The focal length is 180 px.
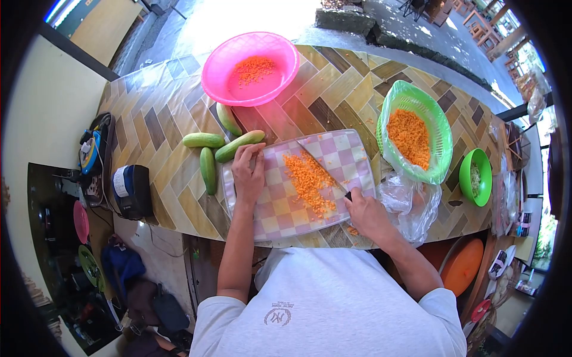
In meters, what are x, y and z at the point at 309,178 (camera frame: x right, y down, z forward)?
(0.058, 0.011, 0.425)

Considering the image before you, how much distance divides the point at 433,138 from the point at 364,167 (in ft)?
0.773

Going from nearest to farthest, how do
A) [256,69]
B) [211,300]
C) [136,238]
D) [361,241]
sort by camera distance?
[211,300] < [361,241] < [256,69] < [136,238]

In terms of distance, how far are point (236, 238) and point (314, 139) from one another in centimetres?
29.2

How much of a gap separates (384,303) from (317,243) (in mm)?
249

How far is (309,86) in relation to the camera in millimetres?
465

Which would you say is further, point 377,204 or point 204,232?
point 204,232

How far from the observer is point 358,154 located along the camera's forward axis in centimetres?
42.2

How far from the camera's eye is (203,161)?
418 millimetres

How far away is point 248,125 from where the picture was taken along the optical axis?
1.499ft

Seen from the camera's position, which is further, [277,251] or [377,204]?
[277,251]

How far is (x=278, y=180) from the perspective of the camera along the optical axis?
0.429 m

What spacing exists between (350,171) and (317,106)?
0.619 ft

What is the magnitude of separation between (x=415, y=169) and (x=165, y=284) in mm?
1036

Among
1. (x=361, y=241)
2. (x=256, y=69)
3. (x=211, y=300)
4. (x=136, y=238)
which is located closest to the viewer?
(x=211, y=300)

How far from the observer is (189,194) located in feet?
1.461

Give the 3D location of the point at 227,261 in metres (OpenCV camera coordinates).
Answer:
(-0.127, 0.198, 0.364)

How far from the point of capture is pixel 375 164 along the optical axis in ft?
1.443

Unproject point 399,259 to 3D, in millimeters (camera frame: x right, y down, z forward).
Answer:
(230, 170, 281)

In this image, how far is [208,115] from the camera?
468 mm

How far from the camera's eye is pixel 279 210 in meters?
0.422

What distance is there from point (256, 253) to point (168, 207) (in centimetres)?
29.5
